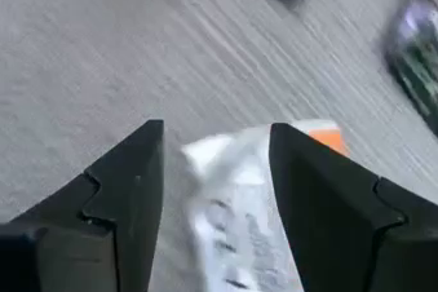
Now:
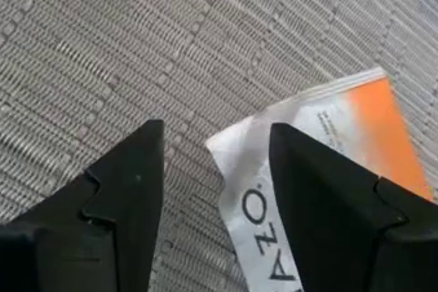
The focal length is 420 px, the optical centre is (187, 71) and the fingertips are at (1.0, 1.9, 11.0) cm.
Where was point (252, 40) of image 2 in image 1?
[235, 78]
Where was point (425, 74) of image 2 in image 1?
[371, 137]
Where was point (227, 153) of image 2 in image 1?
[206, 163]
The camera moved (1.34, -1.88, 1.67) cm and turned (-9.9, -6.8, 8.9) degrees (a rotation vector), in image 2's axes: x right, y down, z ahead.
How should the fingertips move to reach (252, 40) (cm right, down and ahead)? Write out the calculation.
In image 1: (235, 78)
Lens distortion: small
With the camera's turn undone = (235, 78) rotated by (9.9, 6.8, -8.9) degrees = (282, -7)
Shift in y = -7 − 40 = -47 px
Pixels from centre = -7 − 71 = -78 px
Depth = (focal length × move down − pixels from centre × move ahead) ÷ shift = (420 × (-1.88) − (-78) × 1.67) ÷ (-47) = (-789.6 − (-130.26)) ÷ (-47) = -659.34 ÷ (-47) = 14.0 cm
Right of the camera = (x − centre x) × depth ÷ focal length = (252 − 187) × 14.0 ÷ 420 = 2.2 cm
Down from the camera = (y − centre y) × depth ÷ focal length = (40 − 71) × 14.0 ÷ 420 = -1.0 cm
From the fingertips = (right, down, depth) − fingertips = (2.2, -1.0, 14.0) − (1.0, 1.9, 11.0) = (1.2, -2.9, 3.0) cm
If I closed now, would that point be between the fingertips? no
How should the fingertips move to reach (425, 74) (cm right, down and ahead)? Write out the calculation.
In image 1: (371, 137)
Lens distortion: small
With the camera's turn undone = (371, 137) rotated by (9.9, 6.8, -8.9) degrees = (435, 31)
Shift in y = 31 − 74 = -43 px
Pixels from centre = 31 − 71 = -40 px
Depth = (focal length × move down − pixels from centre × move ahead) ÷ shift = (420 × (-1.88) − (-40) × 1.67) ÷ (-43) = (-789.6 − (-66.8)) ÷ (-43) = -722.8 ÷ (-43) = 16.8 cm
Right of the camera = (x − centre x) × depth ÷ focal length = (425 − 187) × 16.8 ÷ 420 = 9.5 cm
Down from the camera = (y − centre y) × depth ÷ focal length = (74 − 71) × 16.8 ÷ 420 = 0.1 cm
From the fingertips = (right, down, depth) − fingertips = (9.5, 0.1, 16.8) − (1.0, 1.9, 11.0) = (8.5, -1.8, 5.8) cm
If I closed now, would that point be between the fingertips? no
